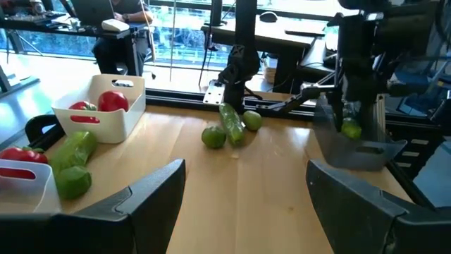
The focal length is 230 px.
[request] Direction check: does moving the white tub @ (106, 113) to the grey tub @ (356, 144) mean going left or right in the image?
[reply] right
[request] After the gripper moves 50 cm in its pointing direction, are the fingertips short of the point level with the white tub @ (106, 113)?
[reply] no
